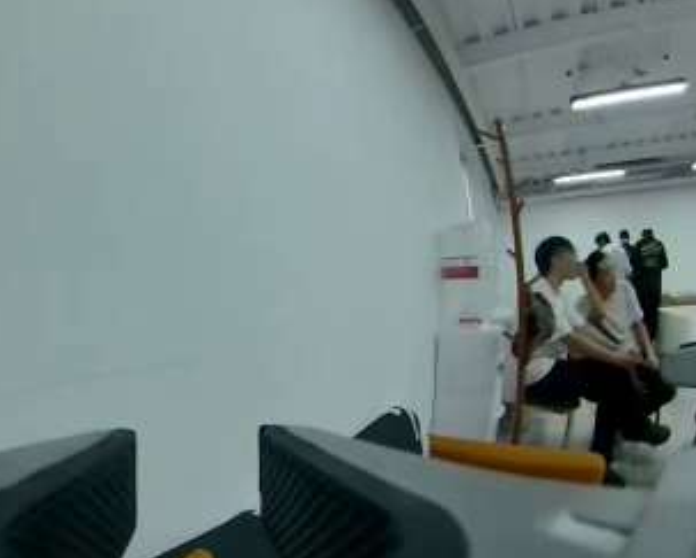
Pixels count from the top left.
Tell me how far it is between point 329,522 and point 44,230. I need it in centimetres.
About 37.4 cm.
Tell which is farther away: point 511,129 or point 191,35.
Point 511,129.
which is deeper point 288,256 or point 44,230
Point 288,256.
